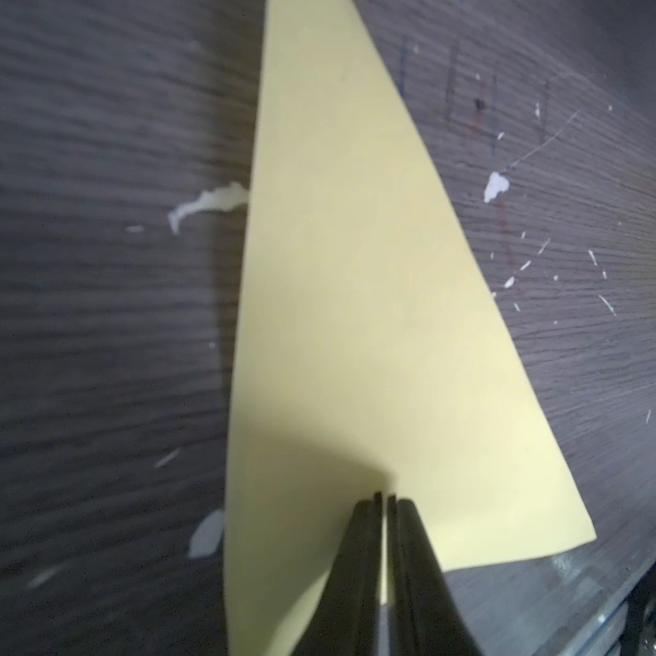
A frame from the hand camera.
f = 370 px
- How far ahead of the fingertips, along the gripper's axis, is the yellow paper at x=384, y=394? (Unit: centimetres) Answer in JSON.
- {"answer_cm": 1.1}
